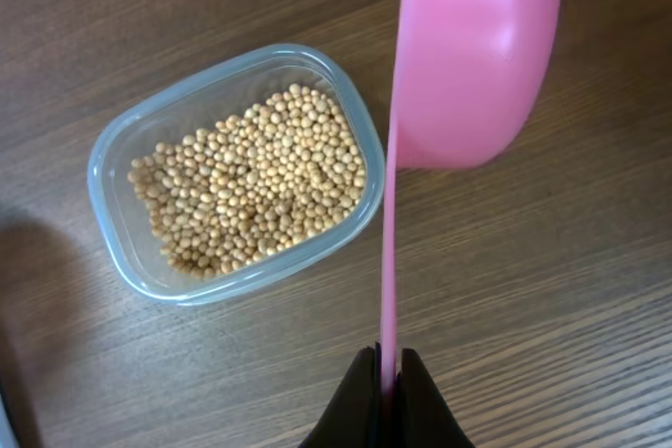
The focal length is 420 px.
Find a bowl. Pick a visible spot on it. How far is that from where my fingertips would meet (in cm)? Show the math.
Where the fingertips would meet: pixel (387, 369), depth ~ 9.5 cm
Bowl: pixel (234, 84), depth ~ 23.3 cm
Ahead = object depth - fingertip depth = 23.3 - 9.5 = 13.8 cm
Right of the fingertips ~ -8.7 cm
Down from the fingertips ~ -10.9 cm
Distance = sqrt(ahead**2 + right**2 + down**2) = sqrt(13.8**2 + (-8.7)**2 + (-10.9)**2) = 19.6 cm
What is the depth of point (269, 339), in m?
0.292
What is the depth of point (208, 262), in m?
0.250
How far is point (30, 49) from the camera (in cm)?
32.2
